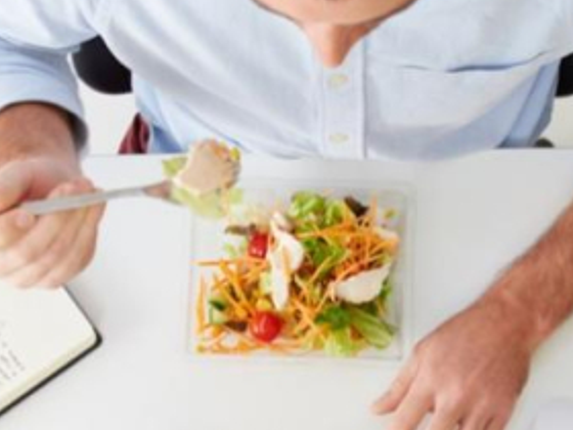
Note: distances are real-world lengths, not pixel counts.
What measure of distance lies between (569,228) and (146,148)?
509 millimetres

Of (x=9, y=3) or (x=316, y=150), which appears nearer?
(x=9, y=3)

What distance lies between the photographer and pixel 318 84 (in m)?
1.15

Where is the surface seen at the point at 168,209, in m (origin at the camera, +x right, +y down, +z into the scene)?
(-0.11, 0.00, 1.18)

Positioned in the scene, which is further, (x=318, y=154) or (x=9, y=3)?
(x=318, y=154)

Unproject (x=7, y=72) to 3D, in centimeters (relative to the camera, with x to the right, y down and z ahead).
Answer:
(-25, -13, 114)

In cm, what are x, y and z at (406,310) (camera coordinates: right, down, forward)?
(11, 9, 116)

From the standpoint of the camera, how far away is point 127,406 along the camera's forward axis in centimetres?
113

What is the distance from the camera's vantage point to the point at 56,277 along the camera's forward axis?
106 cm

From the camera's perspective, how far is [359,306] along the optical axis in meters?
1.13

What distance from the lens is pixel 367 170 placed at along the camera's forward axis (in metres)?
1.20

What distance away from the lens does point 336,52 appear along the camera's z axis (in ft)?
2.93

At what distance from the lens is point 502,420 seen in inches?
43.7

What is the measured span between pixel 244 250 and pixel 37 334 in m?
0.20

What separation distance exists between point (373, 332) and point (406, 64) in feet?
0.79

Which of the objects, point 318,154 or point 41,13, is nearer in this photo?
point 41,13

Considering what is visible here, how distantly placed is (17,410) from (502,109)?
1.85 ft

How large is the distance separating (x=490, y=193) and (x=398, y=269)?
0.38ft

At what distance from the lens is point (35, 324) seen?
1140mm

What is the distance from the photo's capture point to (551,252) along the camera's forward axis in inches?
44.7
